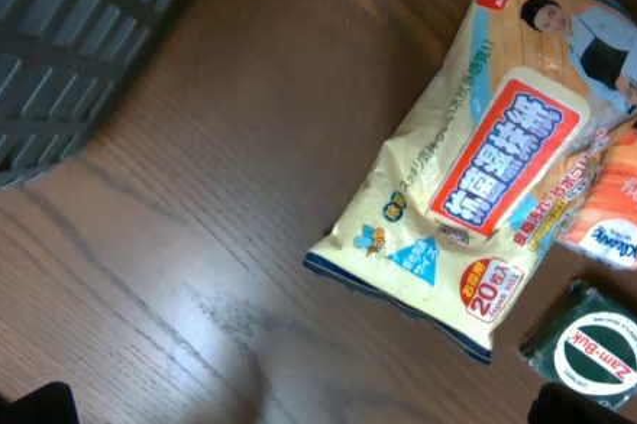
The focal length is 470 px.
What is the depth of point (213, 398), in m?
0.345
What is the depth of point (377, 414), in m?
0.336
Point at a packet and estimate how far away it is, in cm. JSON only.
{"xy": [553, 73], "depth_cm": 24.0}
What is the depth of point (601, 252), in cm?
27.6
